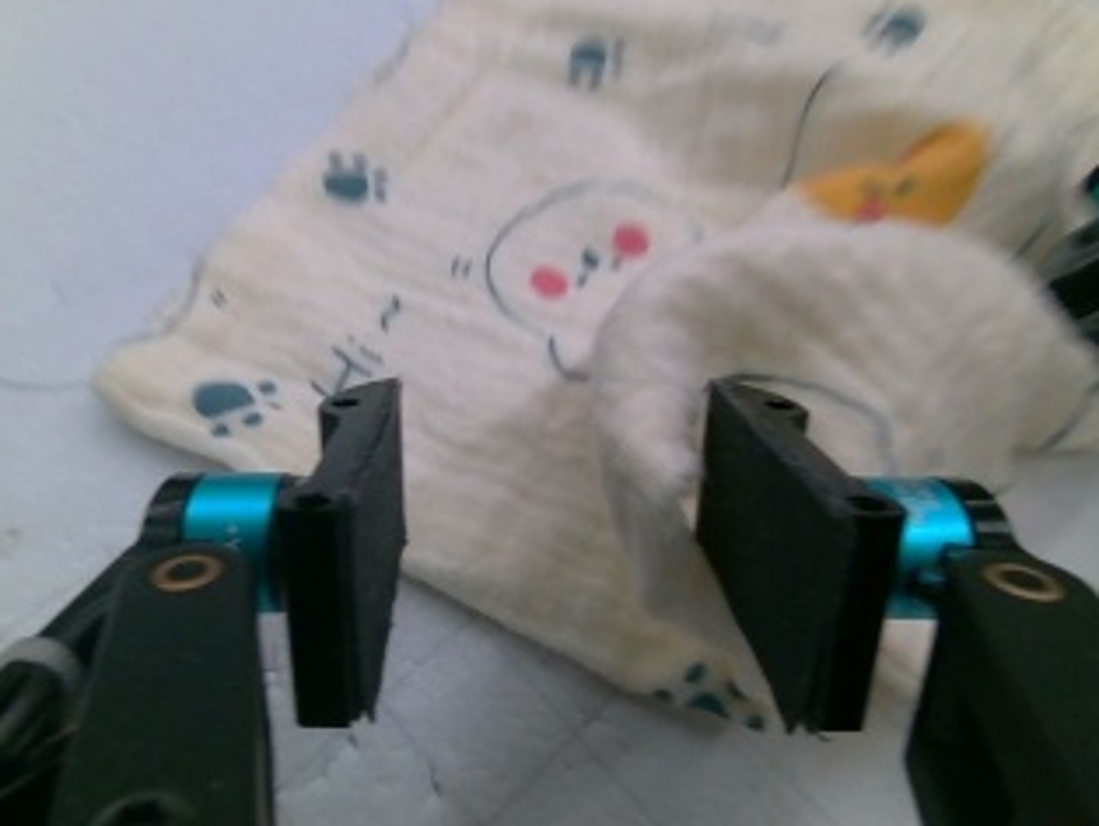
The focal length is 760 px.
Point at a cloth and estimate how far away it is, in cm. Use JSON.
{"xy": [568, 152], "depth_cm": 19.3}
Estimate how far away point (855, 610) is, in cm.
7.0
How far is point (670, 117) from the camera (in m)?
0.196
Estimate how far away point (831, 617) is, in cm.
7.0
